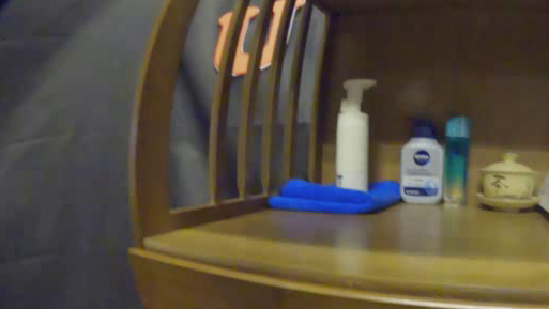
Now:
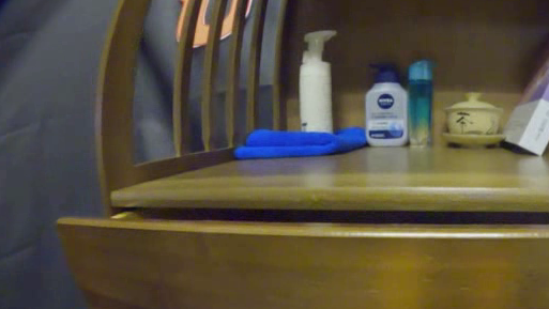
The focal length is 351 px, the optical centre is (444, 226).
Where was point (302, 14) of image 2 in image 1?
[340, 55]
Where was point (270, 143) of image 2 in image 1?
[305, 196]
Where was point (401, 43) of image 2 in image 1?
[439, 92]
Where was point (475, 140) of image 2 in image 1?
[509, 204]
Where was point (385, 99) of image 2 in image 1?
[421, 156]
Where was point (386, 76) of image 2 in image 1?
[423, 131]
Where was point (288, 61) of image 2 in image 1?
[326, 102]
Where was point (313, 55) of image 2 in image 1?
[351, 104]
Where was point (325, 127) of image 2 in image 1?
[361, 182]
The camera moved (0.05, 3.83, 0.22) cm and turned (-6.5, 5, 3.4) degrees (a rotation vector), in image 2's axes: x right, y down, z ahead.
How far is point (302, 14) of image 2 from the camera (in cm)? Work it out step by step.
In image 1: (340, 55)
Lens distortion: too large to triangulate
Estimated depth ≈ 43.1 cm
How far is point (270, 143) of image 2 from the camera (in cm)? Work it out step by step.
In image 1: (305, 196)
Lens distortion: too large to triangulate
Estimated depth ≈ 36.9 cm
